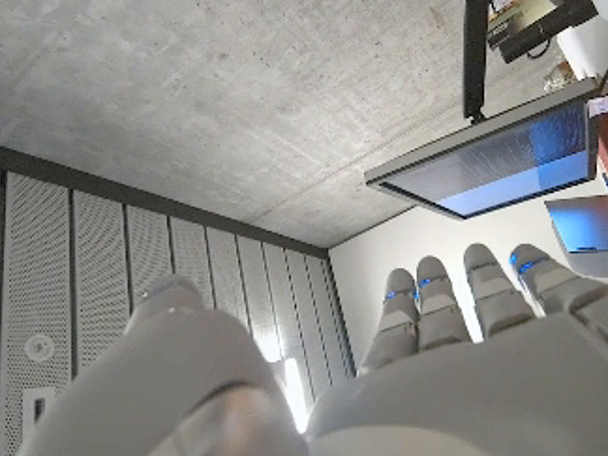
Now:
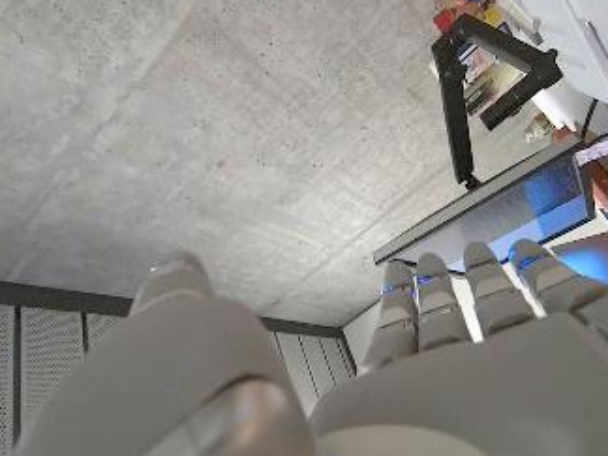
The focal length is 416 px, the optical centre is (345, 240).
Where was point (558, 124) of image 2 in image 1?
[579, 74]
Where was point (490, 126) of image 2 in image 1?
[508, 59]
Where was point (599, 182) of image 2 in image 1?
[606, 142]
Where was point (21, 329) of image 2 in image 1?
[6, 197]
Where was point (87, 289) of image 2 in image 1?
[75, 166]
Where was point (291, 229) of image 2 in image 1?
[289, 141]
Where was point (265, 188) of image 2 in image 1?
[267, 92]
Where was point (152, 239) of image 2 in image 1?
[146, 125]
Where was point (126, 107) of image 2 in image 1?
out of view
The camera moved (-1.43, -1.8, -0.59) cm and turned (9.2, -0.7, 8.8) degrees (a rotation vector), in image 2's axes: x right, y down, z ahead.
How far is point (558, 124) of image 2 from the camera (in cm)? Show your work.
In image 1: (579, 74)
Lens distortion: small, but non-square pixels can throw off triangulation
Estimated depth ≈ 121.6 cm
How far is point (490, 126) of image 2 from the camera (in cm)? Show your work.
In image 1: (508, 59)
Lens distortion: small, but non-square pixels can throw off triangulation
Estimated depth ≈ 74.1 cm
